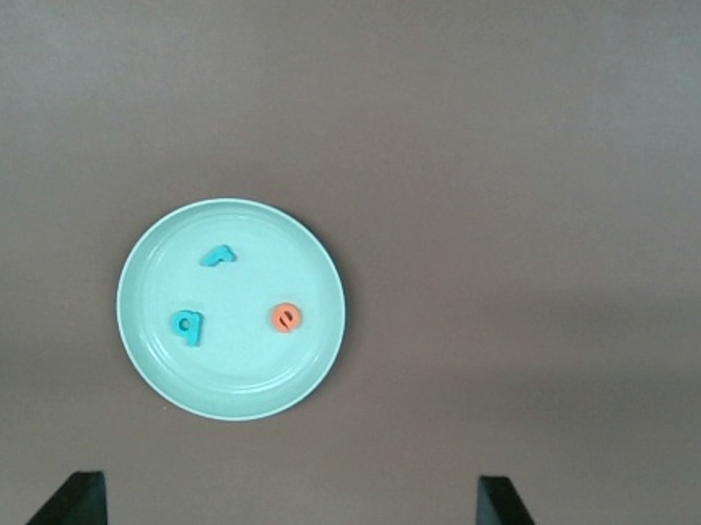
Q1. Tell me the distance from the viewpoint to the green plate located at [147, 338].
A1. approx. 22.1 inches

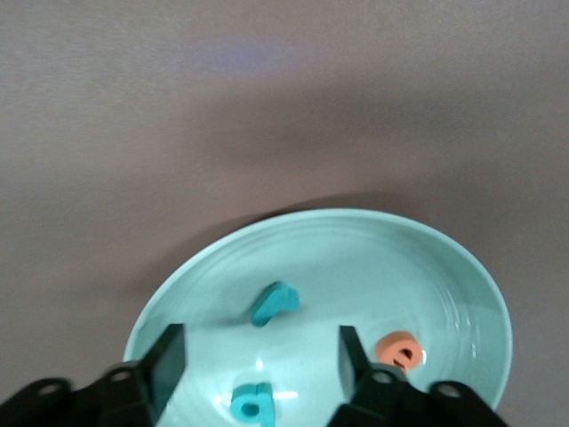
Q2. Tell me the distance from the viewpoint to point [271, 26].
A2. approx. 5.7 inches

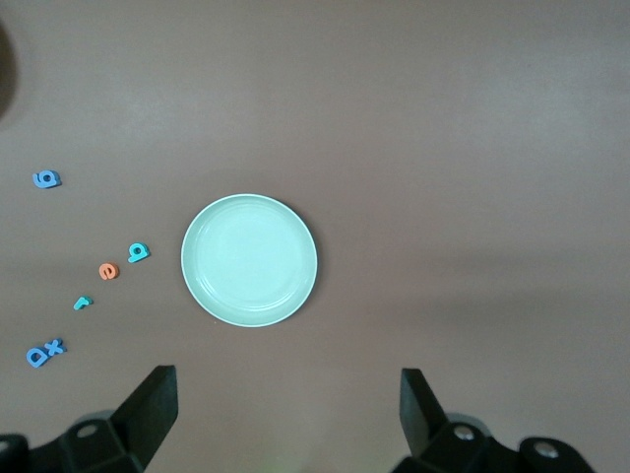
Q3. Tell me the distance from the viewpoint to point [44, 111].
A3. approx. 21.5 inches

